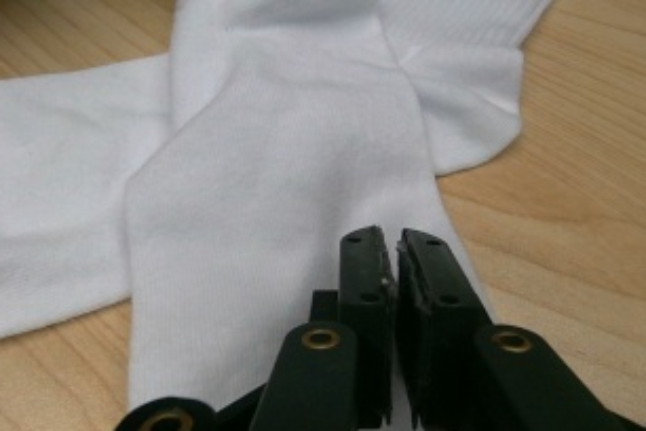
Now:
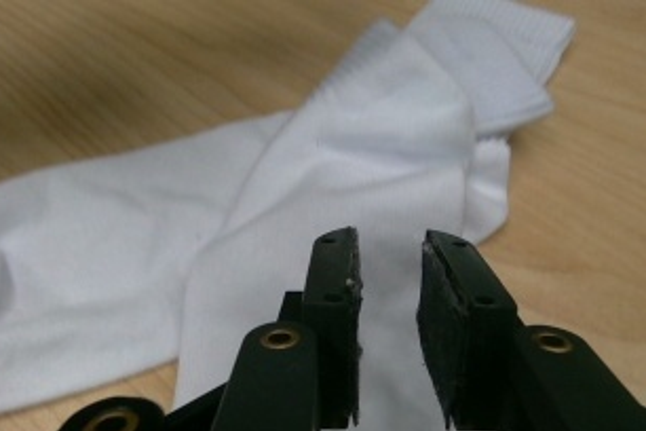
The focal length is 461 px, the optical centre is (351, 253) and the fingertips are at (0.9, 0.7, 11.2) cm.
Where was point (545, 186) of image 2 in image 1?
[554, 124]
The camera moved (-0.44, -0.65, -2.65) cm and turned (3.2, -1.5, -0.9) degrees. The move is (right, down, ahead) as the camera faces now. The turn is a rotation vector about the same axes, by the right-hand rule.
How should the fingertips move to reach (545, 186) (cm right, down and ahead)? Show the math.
In image 1: (554, 124)
Lens distortion: small
With the camera's turn undone = (554, 124) rotated by (-3.2, 1.5, 0.9) degrees = (567, 153)
Disparity in y = 153 - 186 = -33 px
Pixels from centre = 153 - 253 = -100 px
Depth = (focal length × move down - pixels from centre × move ahead) / disparity = (461 × (-0.65) - (-100) × (-2.65)) / (-33) = (-299.65 - 265) / (-33) = -564.65 / (-33) = 17.1 cm
Right of the camera = (x - centre x) × depth / focal length = (545 - 351) × 17.1 / 461 = 7.2 cm
Down from the camera = (y - centre y) × depth / focal length = (186 - 253) × 17.1 / 461 = -2.5 cm
From the fingertips = (right, down, depth) - fingertips = (7.2, -2.5, 17.1) - (0.9, 0.7, 11.2) = (6.3, -3.2, 5.9) cm
Would closing now pinch that exact spot? no
